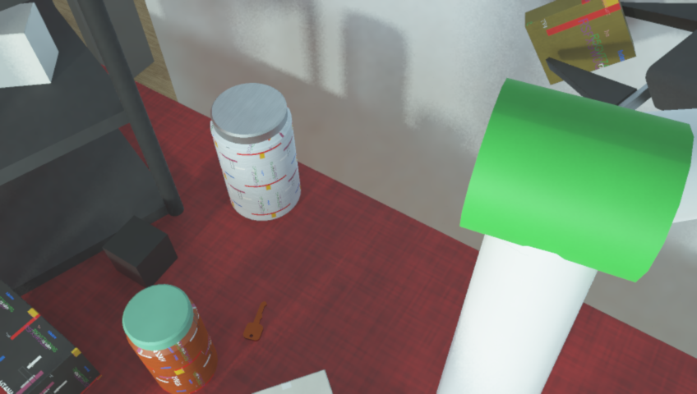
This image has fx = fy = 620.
[INFO] depth of the jar at column 170, row 338: 53.5 centimeters
[INFO] depth to the key at column 255, row 326: 67.0 centimeters
[INFO] measured depth of the cube at column 140, row 252: 67.4 centimeters
[INFO] point column 76, row 31-the box at column 579, row 34 closer to camera: The box at column 579, row 34
[INFO] point column 88, row 176 to the cube at column 140, row 252 straight line: 17.4 centimeters
[INFO] point column 126, row 197 vs point column 2, row 368 depth delta: 18.7 centimeters
[INFO] camera range to point column 377, row 165: 106.3 centimeters
[INFO] depth to point column 88, row 176: 78.4 centimeters
